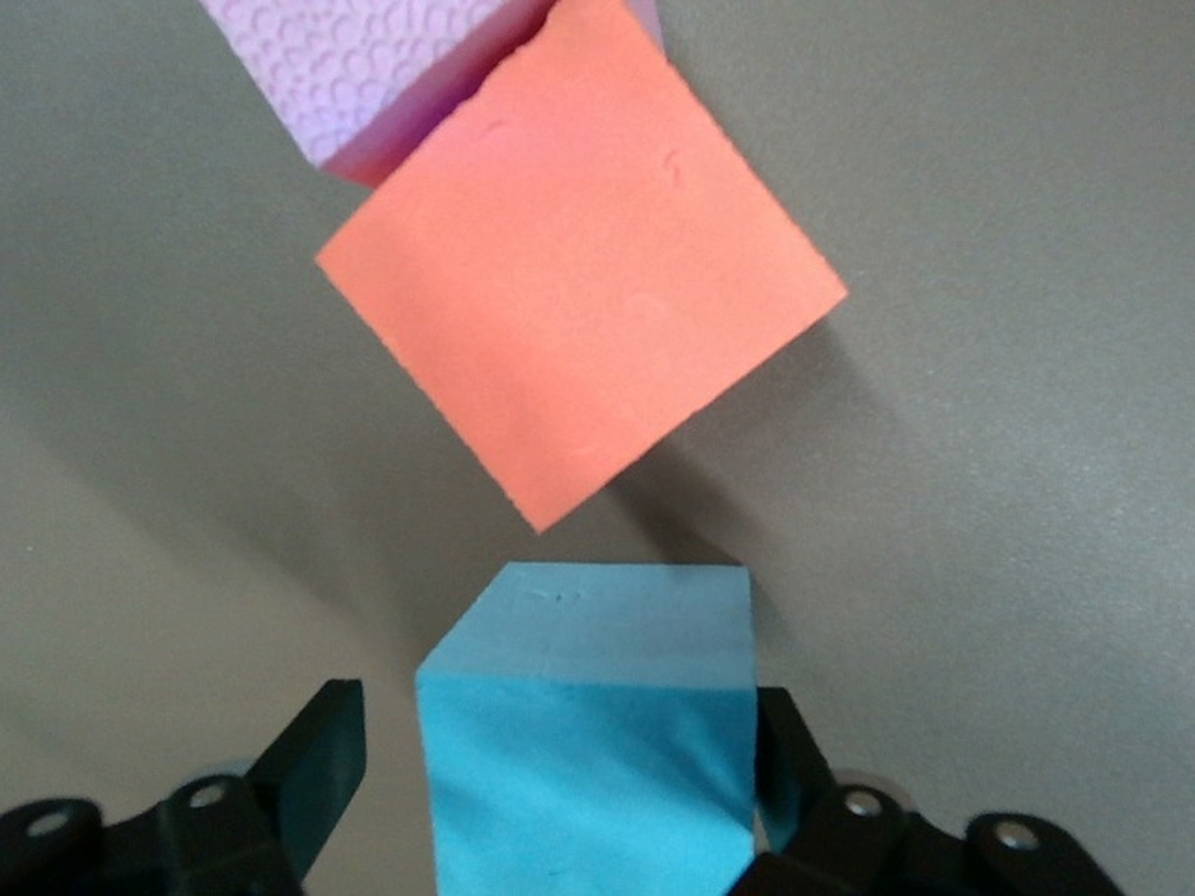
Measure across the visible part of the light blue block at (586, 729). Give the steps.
True size ≈ 5.7 cm
Edges: (422, 729), (753, 729)
Apparent size = 753 - 422 = 331 px
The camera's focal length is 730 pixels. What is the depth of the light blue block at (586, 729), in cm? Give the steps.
Depth = focal length × true size / apparent size = 730 × 5.7 / 331 = 12.6 cm
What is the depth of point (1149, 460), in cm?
15.6
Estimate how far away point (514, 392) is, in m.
0.12
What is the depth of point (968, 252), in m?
0.15
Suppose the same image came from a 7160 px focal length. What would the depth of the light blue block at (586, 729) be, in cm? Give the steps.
Depth = focal length × true size / apparent size = 7160 × 5.7 / 331 = 123.3 cm
